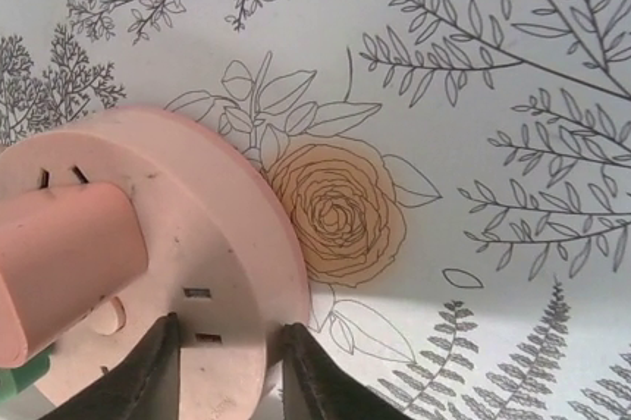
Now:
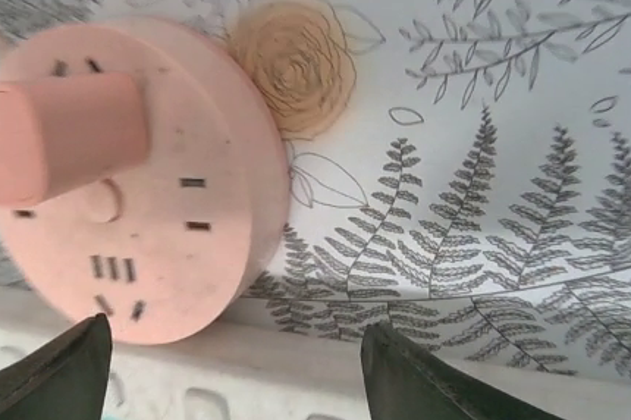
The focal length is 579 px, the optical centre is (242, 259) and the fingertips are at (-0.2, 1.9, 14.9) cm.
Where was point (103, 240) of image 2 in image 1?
[109, 351]
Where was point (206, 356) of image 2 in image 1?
out of view
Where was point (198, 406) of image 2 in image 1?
out of view
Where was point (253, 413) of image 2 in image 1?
out of view
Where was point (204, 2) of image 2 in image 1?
[240, 133]
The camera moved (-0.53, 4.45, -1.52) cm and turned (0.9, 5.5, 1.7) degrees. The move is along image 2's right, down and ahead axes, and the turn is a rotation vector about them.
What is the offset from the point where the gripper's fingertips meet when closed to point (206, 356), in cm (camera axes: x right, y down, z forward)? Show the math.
Same point in image 1: out of view, so can't triangulate
Depth ≈ 18.5 cm
Right of the camera = (x - centre x) · depth / focal length = (206 - 242) · 18.5 / 579 = -1.2 cm
Down from the camera = (y - centre y) · depth / focal length = (356 - 259) · 18.5 / 579 = 3.1 cm
Offset = (right, down, depth) - fingertips = (-1.2, 3.1, 18.5) - (-0.2, 1.9, 14.9) = (-1.0, 1.2, 3.6) cm
Between the fingers? no
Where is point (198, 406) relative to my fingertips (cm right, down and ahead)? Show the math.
Same point in image 1: out of view, so can't triangulate
Depth ≈ 18.8 cm
Right of the camera = (x - centre x) · depth / focal length = (198 - 242) · 18.8 / 579 = -1.4 cm
Down from the camera = (y - centre y) · depth / focal length = (406 - 259) · 18.8 / 579 = 4.8 cm
Offset = (right, down, depth) - fingertips = (-1.4, 4.8, 18.8) - (-0.2, 1.9, 14.9) = (-1.2, 2.9, 3.9) cm
Between the fingers? no
